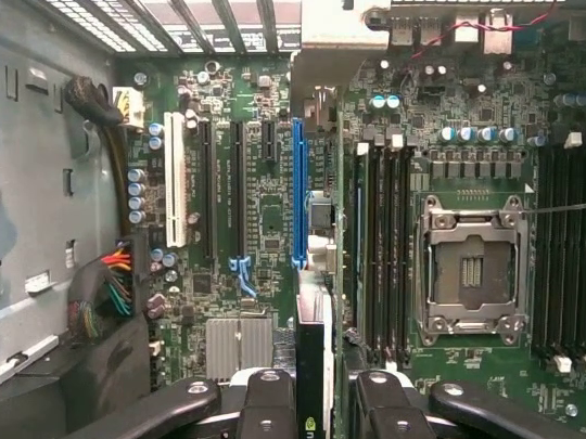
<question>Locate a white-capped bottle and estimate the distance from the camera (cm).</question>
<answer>not in the image</answer>
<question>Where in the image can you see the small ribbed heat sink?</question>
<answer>(238, 345)</answer>
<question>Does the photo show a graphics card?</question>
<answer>yes</answer>
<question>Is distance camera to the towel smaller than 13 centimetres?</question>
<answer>towel not found</answer>
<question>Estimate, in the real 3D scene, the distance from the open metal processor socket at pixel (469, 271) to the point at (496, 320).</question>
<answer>3.8 centimetres</answer>
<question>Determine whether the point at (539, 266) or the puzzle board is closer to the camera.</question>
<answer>can't see any puzzle board</answer>
